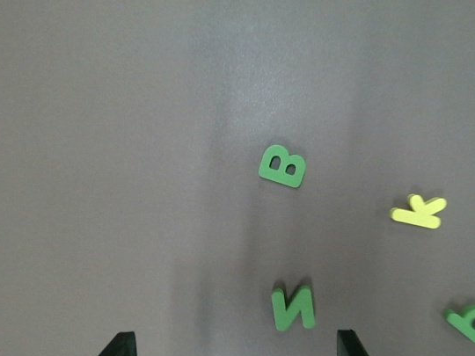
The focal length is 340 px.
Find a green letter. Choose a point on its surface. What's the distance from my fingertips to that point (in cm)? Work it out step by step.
Where the fingertips would meet: pixel (237, 336), depth ~ 16.4 cm
Green letter: pixel (302, 303), depth ~ 25.1 cm
Forward = object depth - fingertip depth = 25.1 - 16.4 = 8.7 cm
Right of the fingertips ~ 4.2 cm
Down from the fingertips ~ 0.8 cm
Distance = sqrt(forward**2 + right**2 + down**2) = sqrt(8.7**2 + 4.2**2 + 0.8**2) = 9.7 cm
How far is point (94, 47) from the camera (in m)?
0.237
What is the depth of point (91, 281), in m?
0.265
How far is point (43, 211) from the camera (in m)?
0.258
